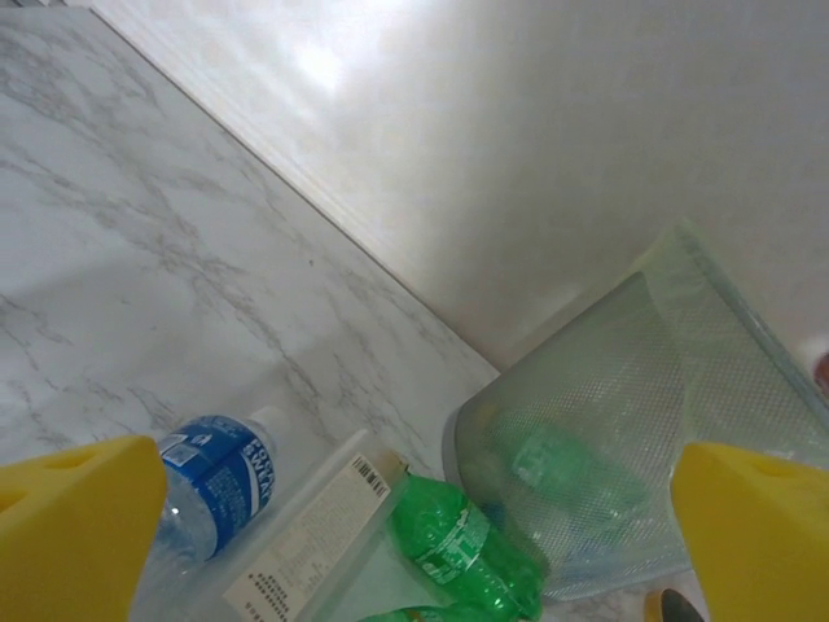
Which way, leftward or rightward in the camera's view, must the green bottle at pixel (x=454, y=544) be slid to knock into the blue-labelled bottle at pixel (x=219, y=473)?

leftward

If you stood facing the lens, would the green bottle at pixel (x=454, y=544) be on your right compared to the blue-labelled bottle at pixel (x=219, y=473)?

no

